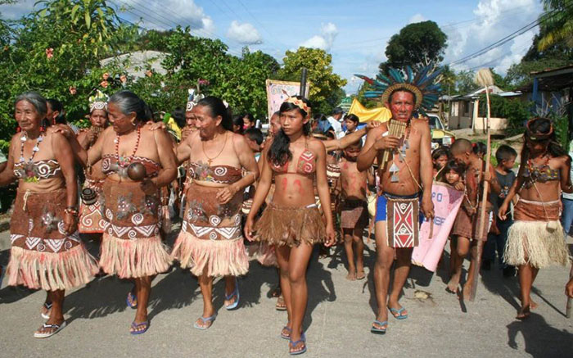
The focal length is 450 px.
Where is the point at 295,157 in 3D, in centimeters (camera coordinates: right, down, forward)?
(7, -17, 366)

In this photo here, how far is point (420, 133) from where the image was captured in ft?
13.2

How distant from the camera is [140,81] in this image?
8.48 metres

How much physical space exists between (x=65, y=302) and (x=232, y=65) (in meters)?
6.66

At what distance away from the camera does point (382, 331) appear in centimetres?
389

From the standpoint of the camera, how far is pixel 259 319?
13.7 feet

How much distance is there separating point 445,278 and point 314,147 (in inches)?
111

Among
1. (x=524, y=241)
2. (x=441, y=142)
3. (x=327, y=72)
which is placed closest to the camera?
(x=524, y=241)

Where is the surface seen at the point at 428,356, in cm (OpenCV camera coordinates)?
(112, 140, 351)

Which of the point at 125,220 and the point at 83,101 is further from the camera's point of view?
the point at 83,101

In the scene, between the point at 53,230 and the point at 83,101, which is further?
the point at 83,101

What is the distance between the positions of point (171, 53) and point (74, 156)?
6.76 meters

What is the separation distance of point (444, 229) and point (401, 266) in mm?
1046

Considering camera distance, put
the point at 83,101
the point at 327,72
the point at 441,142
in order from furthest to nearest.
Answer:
the point at 327,72 → the point at 441,142 → the point at 83,101

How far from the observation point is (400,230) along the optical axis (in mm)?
3980

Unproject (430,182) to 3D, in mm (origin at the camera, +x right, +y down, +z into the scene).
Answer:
(1280, 29, 3957)

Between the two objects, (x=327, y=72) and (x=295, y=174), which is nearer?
(x=295, y=174)

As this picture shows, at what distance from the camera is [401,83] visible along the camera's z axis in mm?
4102

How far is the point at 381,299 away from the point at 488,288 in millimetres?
1745

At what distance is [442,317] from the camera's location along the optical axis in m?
4.25

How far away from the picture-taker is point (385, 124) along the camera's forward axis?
4.08 meters

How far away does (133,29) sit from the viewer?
798cm

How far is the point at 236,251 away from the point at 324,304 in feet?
3.90
